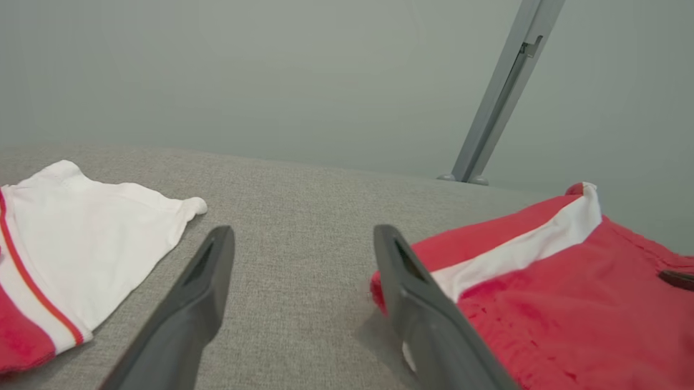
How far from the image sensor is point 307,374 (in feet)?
0.52

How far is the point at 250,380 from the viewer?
5.96 inches

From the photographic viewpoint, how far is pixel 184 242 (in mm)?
220

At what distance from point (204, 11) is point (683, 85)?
82.6 centimetres

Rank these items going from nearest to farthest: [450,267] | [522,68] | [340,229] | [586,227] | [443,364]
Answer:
1. [443,364]
2. [450,267]
3. [340,229]
4. [586,227]
5. [522,68]

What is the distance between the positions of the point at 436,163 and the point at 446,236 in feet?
1.58

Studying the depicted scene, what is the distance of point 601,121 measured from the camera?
689mm

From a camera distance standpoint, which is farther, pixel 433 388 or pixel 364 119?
pixel 364 119

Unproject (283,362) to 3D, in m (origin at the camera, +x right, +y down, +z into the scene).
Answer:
(-0.030, 0.080, 0.162)

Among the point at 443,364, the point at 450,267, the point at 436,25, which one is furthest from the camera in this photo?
the point at 436,25

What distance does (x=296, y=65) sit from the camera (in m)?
0.58

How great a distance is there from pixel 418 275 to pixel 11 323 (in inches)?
7.05

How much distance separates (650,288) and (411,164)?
45.8 cm

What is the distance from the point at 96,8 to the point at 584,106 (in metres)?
0.83

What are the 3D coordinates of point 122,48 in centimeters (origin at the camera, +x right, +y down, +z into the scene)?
(-35.8, -23.6, 53.5)

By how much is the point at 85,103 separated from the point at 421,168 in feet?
2.04

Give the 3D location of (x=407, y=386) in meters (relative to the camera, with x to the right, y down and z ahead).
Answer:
(0.029, 0.091, 0.165)

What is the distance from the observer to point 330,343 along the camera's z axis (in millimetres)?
176

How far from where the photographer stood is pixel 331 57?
1.899ft

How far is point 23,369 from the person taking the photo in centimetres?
11.9

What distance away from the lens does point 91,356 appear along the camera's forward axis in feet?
0.47

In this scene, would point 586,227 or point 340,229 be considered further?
point 586,227
